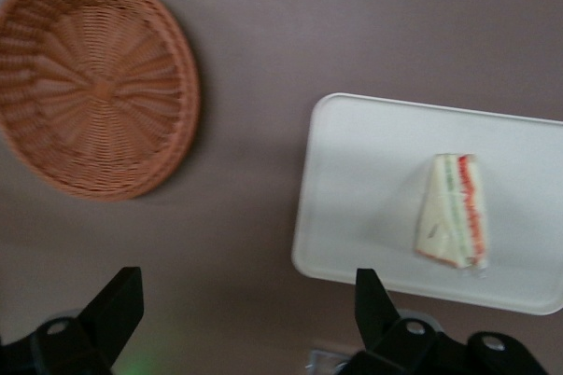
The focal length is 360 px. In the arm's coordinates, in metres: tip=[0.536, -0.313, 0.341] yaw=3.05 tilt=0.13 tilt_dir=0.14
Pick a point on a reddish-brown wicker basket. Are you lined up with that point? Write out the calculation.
Reddish-brown wicker basket: at (91, 81)
Spot straight below the gripper: (299, 146)
Gap right in the image ≈ -0.284 m
Gap up in the image ≈ 0.091 m
Image right, in the arm's axes = (cos(yaw), sin(yaw)) = (cos(3.05), sin(3.05)) = (-0.996, 0.091)
Image up, in the arm's axes = (-sin(yaw), cos(yaw)) = (-0.091, -0.996)
Move = gap right × image right + gap up × image up = -0.284 × (-0.996, 0.091) + 0.091 × (-0.091, -0.996) = (0.275, -0.116) m
Target = tip + move = (0.536, -0.313) + (0.275, -0.116) = (0.811, -0.429) m
Distance to move = √(0.275² + (-0.116)²) = 0.298 m
Lined up (within 0.02 m)? 0.298 ≥ 0.02, so no
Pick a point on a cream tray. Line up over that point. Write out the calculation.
Cream tray: at (360, 180)
Spot straight below the gripper: (299, 146)
Gap right in the image ≈ 0.084 m
Gap up in the image ≈ -0.046 m
Image right, in the arm's axes = (cos(yaw), sin(yaw)) = (cos(3.05), sin(3.05)) = (-0.996, 0.091)
Image up, in the arm's axes = (-sin(yaw), cos(yaw)) = (-0.091, -0.996)
Move = gap right × image right + gap up × image up = 0.084 × (-0.996, 0.091) + (-0.046) × (-0.091, -0.996) = (-0.079, 0.053) m
Target = tip + move = (0.536, -0.313) + (-0.079, 0.053) = (0.457, -0.260) m
Distance to move = √((-0.079)² + 0.053²) = 0.095 m
Lined up to begin with (within 0.02 m)? 0.095 ≥ 0.02, so no
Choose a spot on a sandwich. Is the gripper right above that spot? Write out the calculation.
Sandwich: at (455, 212)
Spot straight below the gripper: (299, 146)
Gap right in the image ≈ 0.188 m
Gap up in the image ≈ -0.067 m
Image right, in the arm's axes = (cos(yaw), sin(yaw)) = (cos(3.05), sin(3.05)) = (-0.996, 0.091)
Image up, in the arm's axes = (-sin(yaw), cos(yaw)) = (-0.091, -0.996)
Move = gap right × image right + gap up × image up = 0.188 × (-0.996, 0.091) + (-0.067) × (-0.091, -0.996) = (-0.181, 0.084) m
Target = tip + move = (0.536, -0.313) + (-0.181, 0.084) = (0.355, -0.229) m
Distance to move = √((-0.181)² + 0.084²) = 0.200 m
Lined up (within 0.02 m)? 0.200 ≥ 0.02, so no
